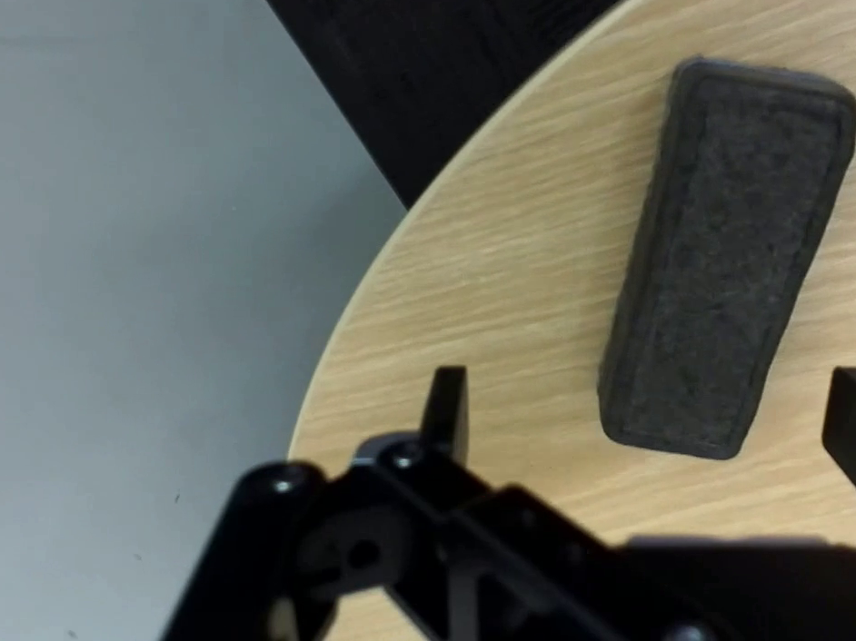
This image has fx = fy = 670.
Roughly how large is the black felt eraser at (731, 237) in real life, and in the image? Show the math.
Actual span ~ 12.4 cm
Edges: (678, 452), (774, 69)
Span in the image = sqrt((774 - 678)**2 + (452 - 69)**2) = 395 px
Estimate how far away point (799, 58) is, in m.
0.196
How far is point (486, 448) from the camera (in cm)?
27.6
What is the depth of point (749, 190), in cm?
18.9
